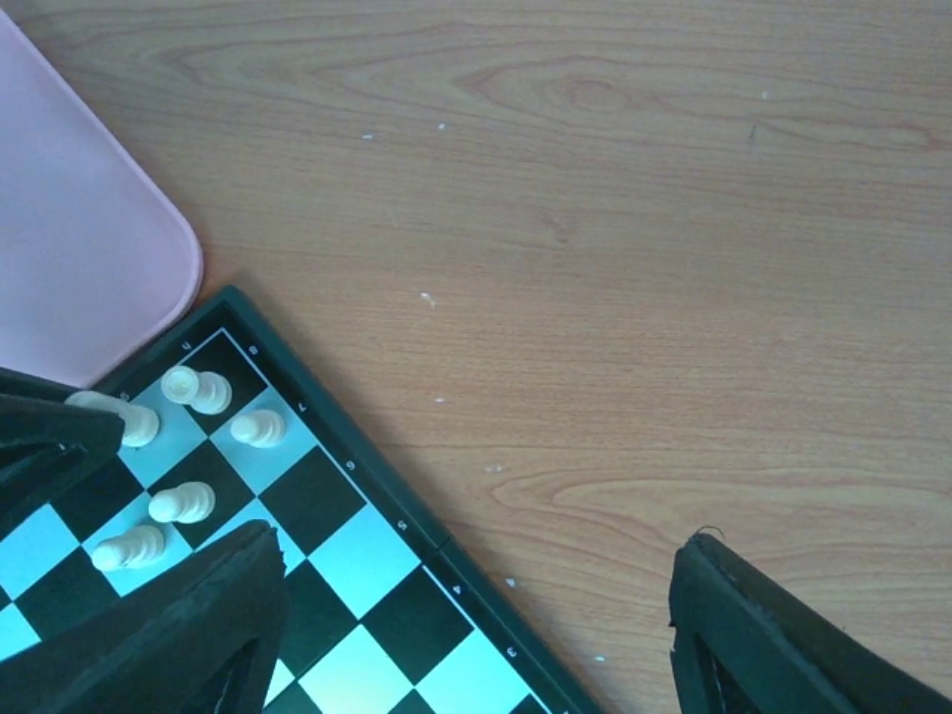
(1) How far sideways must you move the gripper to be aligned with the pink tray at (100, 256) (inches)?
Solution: Best guess: 6.9 inches to the left.
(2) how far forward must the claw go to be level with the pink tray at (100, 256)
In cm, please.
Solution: The pink tray at (100, 256): 18.1 centimetres.
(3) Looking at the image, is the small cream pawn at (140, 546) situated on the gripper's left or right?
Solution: Hmm, left.
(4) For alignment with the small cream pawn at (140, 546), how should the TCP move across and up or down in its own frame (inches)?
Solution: Move the gripper 5.1 inches to the left and 3.4 inches down.
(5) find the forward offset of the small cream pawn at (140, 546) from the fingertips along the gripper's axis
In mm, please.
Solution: Approx. 91 millimetres.
